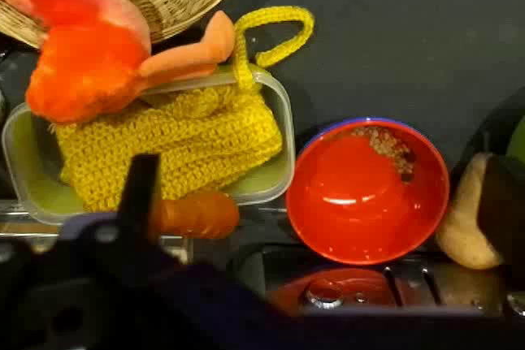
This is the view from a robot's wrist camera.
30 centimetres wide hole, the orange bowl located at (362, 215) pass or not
Yes

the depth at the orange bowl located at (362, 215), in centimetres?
56.3 centimetres

